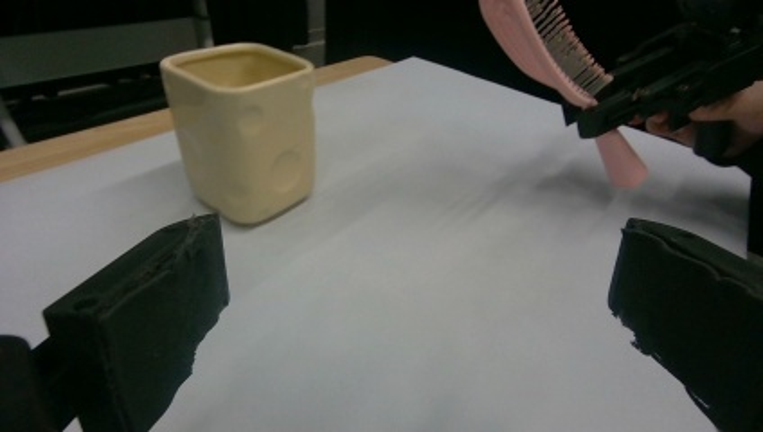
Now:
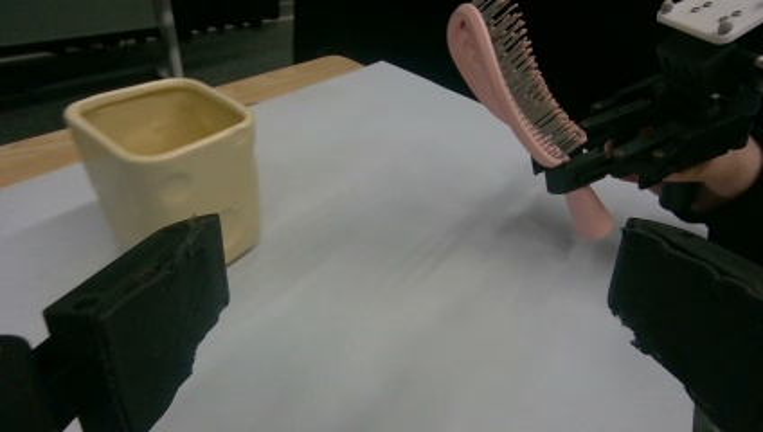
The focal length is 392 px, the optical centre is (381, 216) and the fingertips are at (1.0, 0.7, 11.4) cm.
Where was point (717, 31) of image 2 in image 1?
out of view
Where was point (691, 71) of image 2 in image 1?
[709, 8]
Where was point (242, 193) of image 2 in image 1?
[302, 137]
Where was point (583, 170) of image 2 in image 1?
[612, 111]
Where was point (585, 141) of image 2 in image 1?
[612, 81]
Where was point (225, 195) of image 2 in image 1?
[288, 136]
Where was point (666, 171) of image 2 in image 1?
[693, 105]
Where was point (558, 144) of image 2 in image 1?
[588, 90]
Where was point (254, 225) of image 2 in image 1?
[310, 173]
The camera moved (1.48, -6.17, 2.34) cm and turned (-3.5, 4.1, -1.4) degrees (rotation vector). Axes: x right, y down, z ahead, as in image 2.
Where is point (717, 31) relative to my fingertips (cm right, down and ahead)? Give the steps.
Match in image 1: out of view, so can't triangulate
Depth ~ 22.0 cm
Right of the camera ~ 19.0 cm
Down from the camera ~ -10.5 cm
Offset = (right, down, depth) - fingertips = (19.0, -10.5, 22.0) - (1.0, 0.7, 11.4) = (18.0, -11.2, 10.6) cm
Between the fingers? no
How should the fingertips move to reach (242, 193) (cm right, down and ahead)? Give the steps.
Match in image 1: (302, 137)
Lens distortion: small
With the camera's turn undone = (302, 137) rotated by (3.5, -4.1, 1.4) degrees = (273, 108)
Parallax in y = 108 - 193 = -85 px
Pixels from centre = 108 - 216 = -108 px
Depth = (focal length * move down - pixels from centre * move ahead) / parallax = (392 * (-6.17) - (-108) * 2.34) / (-85) = (-2418.64 - (-252.72)) / (-85) = -2165.92 / (-85) = 25.5 cm
Right of the camera = (x - centre x) * depth / focal length = (242 - 381) * 25.5 / 392 = -9.0 cm
Down from the camera = (y - centre y) * depth / focal length = (193 - 216) * 25.5 / 392 = -1.5 cm
Offset = (right, down, depth) - fingertips = (-9.0, -1.5, 25.5) - (1.0, 0.7, 11.4) = (-10.0, -2.2, 14.1) cm
Between the fingers? no
